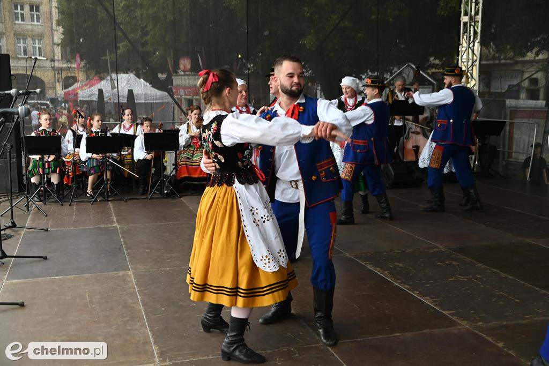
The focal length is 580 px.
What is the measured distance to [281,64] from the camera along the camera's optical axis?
3506 mm

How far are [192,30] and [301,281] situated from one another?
24.3ft

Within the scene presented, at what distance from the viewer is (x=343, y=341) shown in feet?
11.5

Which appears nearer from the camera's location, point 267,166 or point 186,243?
point 267,166

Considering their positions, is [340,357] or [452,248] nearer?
[340,357]

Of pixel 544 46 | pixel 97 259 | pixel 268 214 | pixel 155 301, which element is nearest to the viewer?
pixel 268 214

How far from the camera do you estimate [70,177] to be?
9.15 metres

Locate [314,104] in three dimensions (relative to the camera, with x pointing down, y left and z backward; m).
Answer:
(-0.48, -0.24, -3.51)

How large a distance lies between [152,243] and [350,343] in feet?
10.2

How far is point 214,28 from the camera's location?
11.0 metres

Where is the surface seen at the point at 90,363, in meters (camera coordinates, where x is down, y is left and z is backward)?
(1.02, 1.04, -3.27)

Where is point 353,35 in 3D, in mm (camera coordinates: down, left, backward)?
(-2959, -1587, -11633)

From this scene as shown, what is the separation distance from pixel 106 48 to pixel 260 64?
2929 mm

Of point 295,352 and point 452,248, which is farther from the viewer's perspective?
point 452,248

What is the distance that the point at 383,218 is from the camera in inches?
274

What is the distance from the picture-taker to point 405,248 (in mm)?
5629

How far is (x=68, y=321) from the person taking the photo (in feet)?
12.7

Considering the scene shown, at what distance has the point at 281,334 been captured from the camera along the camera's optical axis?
3.61 meters

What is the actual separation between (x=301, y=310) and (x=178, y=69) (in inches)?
306

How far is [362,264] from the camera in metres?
5.11

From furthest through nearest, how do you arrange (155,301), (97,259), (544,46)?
(544,46)
(97,259)
(155,301)

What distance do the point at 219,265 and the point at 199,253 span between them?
0.17m

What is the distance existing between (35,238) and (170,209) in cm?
205
